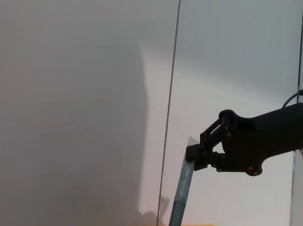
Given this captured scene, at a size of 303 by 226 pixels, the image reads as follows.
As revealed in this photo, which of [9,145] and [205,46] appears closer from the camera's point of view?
[9,145]

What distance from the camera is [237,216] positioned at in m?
0.769

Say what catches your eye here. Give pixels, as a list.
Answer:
- grey glue stick (180, 194)

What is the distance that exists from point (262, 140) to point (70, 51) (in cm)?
25.7

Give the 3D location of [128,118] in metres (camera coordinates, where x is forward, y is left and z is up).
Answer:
(0.592, 0.033, -0.007)

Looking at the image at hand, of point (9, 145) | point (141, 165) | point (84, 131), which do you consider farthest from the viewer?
point (141, 165)

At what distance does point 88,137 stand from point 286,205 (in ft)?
1.698

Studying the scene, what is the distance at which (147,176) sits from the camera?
2.029 ft

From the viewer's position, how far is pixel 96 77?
1.819 ft

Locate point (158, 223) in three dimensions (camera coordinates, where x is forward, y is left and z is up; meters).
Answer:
(0.633, -0.010, -0.163)

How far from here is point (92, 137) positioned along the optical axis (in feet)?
1.804

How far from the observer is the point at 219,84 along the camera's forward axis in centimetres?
73.2

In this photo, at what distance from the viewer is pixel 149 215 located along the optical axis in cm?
62.1

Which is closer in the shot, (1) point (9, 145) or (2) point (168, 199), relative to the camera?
(1) point (9, 145)

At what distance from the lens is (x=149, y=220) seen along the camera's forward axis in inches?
24.45

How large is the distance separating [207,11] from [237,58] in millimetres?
110

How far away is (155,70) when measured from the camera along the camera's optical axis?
0.628 m

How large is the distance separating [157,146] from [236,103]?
0.210 meters
